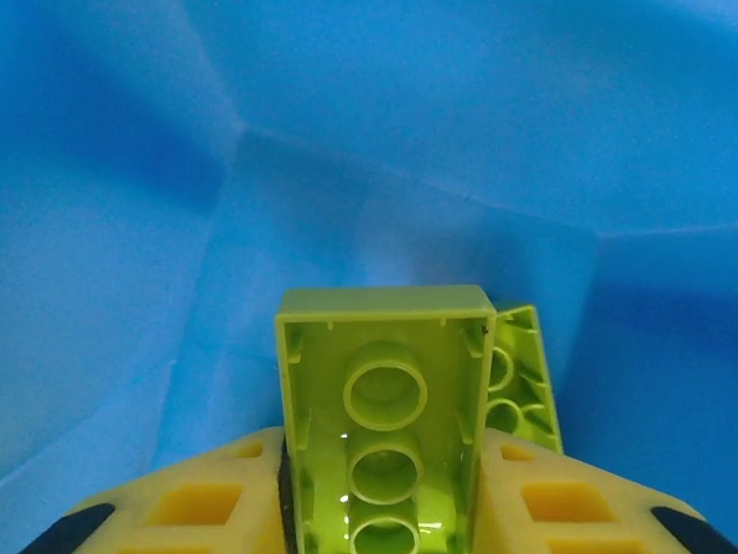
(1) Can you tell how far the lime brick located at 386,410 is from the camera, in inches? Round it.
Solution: 3 inches
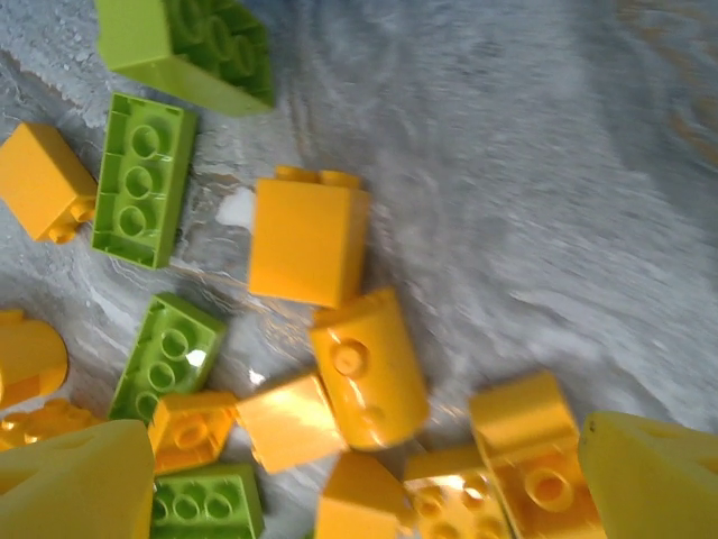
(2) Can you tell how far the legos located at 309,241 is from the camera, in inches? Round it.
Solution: 6 inches
